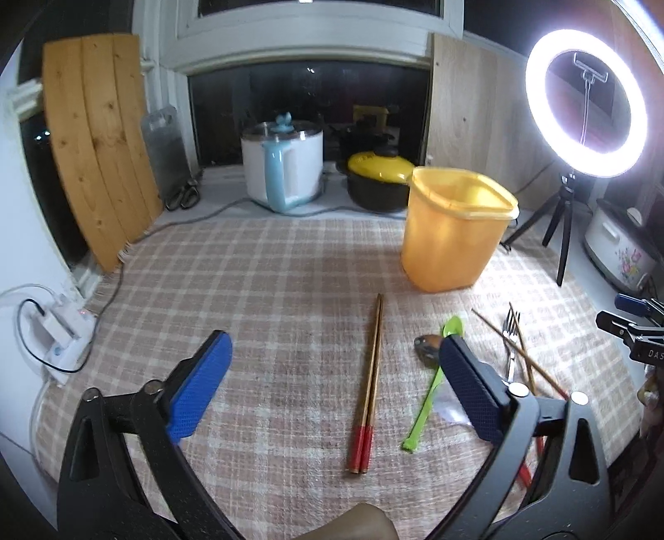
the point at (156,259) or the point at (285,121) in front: The point at (156,259).
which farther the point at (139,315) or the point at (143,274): The point at (143,274).
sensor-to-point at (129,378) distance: 21 cm.
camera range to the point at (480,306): 32 cm.
